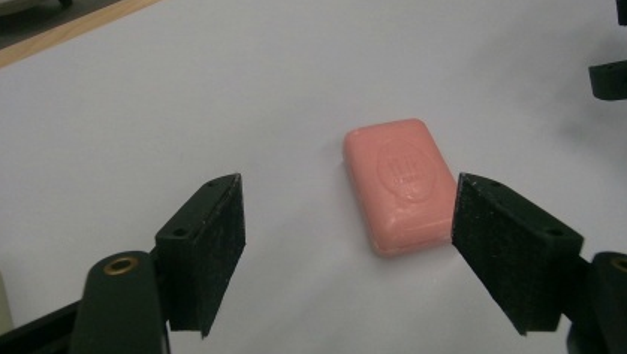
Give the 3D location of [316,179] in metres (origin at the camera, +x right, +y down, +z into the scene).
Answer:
(0.002, 0.002, 0.211)

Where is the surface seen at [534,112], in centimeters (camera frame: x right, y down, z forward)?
(16.2, -4.7, 23.5)

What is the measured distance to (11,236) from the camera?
19.7 centimetres

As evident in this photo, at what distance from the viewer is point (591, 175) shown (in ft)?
0.67

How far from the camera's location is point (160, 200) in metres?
0.21

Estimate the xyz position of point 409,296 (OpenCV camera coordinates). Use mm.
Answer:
(50, 63, 171)

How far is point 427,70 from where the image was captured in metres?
0.26

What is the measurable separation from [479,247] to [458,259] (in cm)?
10.2

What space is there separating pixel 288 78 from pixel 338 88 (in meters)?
0.04

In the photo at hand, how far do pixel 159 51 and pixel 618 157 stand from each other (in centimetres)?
36.1

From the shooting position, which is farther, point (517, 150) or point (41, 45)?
point (41, 45)

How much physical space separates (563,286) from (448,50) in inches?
10.00

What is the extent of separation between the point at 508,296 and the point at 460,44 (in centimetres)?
26.1

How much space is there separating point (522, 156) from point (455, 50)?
11.4 centimetres

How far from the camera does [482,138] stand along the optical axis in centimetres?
22.4

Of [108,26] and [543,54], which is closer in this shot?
[543,54]

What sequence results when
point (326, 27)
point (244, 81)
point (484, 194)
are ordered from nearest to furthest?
point (484, 194) → point (244, 81) → point (326, 27)

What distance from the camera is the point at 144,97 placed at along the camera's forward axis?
0.26m

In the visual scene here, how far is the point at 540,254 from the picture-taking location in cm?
6.8

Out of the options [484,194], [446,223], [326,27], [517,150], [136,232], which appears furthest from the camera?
[326,27]

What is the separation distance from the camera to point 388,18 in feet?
0.99

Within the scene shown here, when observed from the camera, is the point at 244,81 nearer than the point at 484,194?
No

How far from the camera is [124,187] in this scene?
0.701ft
